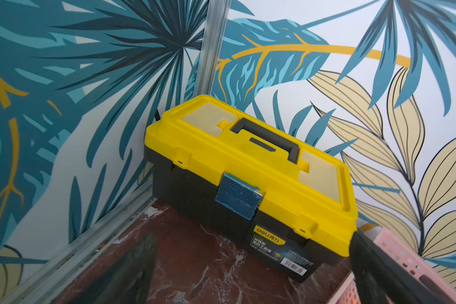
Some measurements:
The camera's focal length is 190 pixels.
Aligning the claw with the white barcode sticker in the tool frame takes 0.066 m right and 0.255 m down.
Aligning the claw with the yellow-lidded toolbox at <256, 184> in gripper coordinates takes 0.006 m right and 0.109 m down.
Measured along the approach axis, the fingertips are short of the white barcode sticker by 0.137 m.
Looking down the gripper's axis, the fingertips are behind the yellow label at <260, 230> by 0.158 m.
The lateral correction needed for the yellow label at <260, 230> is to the right.
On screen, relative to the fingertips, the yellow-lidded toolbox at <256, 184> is higher.
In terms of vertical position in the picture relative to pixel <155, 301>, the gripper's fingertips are further up.
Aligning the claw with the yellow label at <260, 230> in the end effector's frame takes 0.013 m right and 0.202 m down.
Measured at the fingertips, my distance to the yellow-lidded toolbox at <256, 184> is 0.195 m.
